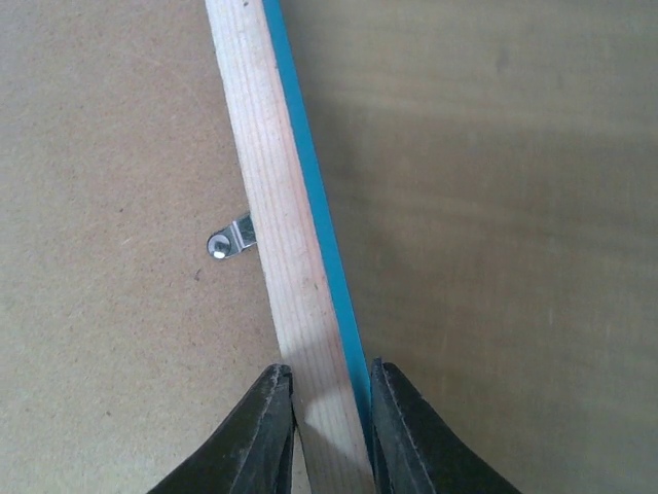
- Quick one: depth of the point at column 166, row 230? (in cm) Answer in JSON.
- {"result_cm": 11.8}
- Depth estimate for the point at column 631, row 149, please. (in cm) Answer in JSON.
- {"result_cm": 9.4}
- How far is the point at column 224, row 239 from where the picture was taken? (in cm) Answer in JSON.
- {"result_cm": 11.3}
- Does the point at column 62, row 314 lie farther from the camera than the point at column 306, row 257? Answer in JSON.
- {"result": true}
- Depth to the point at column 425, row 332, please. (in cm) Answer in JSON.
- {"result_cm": 10.2}
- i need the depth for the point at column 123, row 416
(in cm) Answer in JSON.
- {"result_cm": 11.8}
